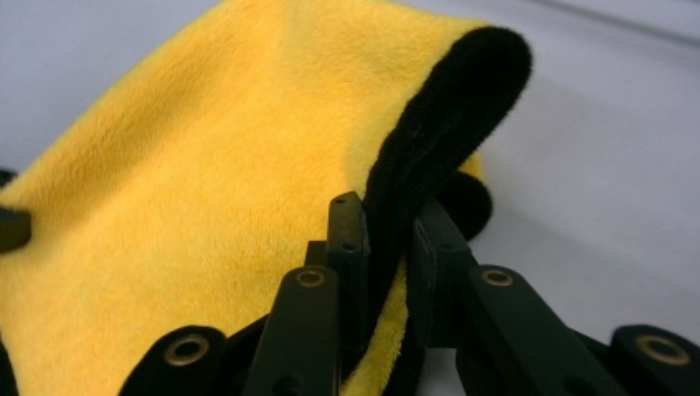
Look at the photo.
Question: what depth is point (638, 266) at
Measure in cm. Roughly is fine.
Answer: 10 cm

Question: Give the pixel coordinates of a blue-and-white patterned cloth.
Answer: not in view

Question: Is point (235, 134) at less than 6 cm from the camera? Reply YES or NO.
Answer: NO

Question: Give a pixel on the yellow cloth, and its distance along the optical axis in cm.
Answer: (207, 174), 13 cm

